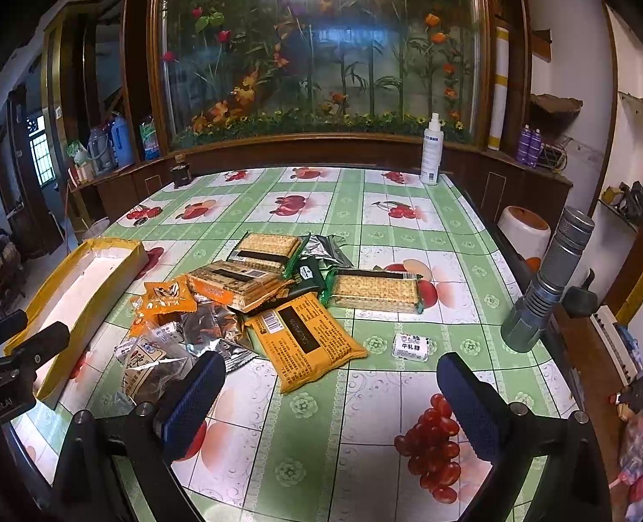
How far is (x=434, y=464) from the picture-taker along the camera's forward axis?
0.441ft

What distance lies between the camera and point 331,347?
0.207 m

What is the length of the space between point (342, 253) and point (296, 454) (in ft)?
0.771

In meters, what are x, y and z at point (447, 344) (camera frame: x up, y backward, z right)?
(-0.080, -0.224, 0.123)

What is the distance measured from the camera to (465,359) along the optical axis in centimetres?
20.8

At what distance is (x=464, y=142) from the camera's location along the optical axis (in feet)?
3.693

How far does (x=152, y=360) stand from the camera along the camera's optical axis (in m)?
0.175

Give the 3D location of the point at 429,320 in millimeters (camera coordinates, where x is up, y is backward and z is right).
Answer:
(-61, -250, 112)

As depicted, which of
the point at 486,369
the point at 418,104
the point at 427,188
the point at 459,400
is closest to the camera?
the point at 459,400

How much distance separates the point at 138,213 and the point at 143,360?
51.9cm

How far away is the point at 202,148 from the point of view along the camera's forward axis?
4.132ft

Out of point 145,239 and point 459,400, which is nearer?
point 459,400

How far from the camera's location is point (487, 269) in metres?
0.312

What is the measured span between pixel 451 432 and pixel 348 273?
19.3 centimetres

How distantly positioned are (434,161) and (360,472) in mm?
592

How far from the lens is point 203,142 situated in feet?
4.250

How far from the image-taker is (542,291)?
0.556 feet

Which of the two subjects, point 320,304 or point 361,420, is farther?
point 320,304

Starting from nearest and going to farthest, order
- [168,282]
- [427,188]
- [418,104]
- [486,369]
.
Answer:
1. [486,369]
2. [168,282]
3. [427,188]
4. [418,104]

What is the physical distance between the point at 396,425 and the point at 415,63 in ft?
4.809

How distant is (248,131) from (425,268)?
1.297 meters

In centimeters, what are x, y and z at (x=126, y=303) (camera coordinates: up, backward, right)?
(-5.3, -28.5, -27.2)

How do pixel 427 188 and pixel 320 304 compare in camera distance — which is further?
pixel 427 188
